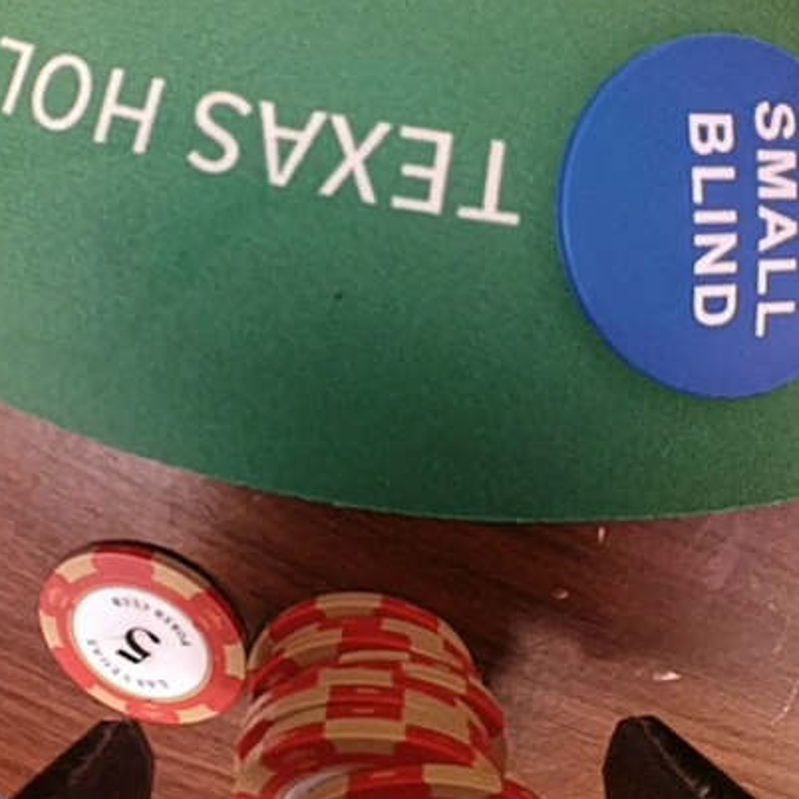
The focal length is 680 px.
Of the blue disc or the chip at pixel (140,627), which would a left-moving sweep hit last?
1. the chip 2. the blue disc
1.
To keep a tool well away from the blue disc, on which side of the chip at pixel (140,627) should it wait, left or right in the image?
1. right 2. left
2.
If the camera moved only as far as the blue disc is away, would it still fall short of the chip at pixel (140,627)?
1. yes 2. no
1.
